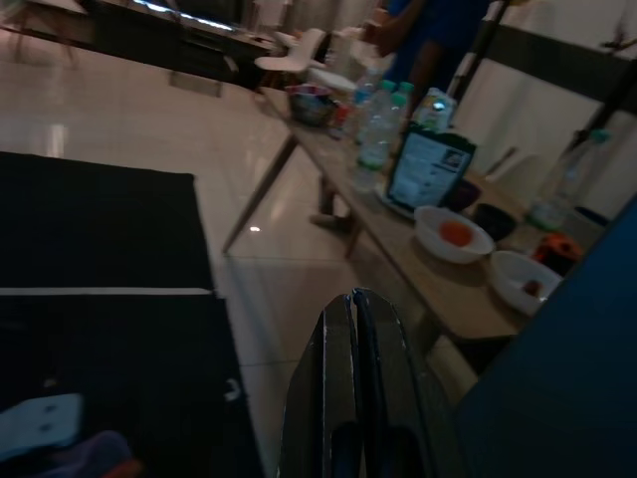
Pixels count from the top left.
I'd like to know which is nearer the camera: pixel (402, 333) or pixel (439, 143). Tell me briefly. -> Pixel (402, 333) is nearer the lens.
Determine whether pixel (550, 278) is located at a distance greater than 35 cm from the camera. (Y/N) -> Y
So how far away from us is pixel (493, 320) in this picture? Tell me briefly. -> About 68.6 cm.
Judge whether pixel (351, 205) lies more than 200 cm away from the camera. (Y/N) -> N
